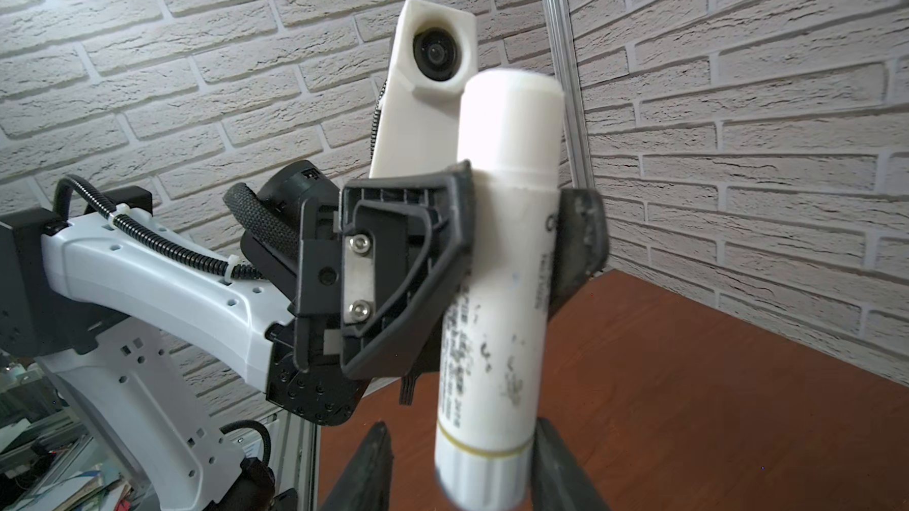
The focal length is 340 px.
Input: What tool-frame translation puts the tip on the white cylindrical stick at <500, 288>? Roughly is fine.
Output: Right 0.01 m; up 0.05 m; back 0.00 m.
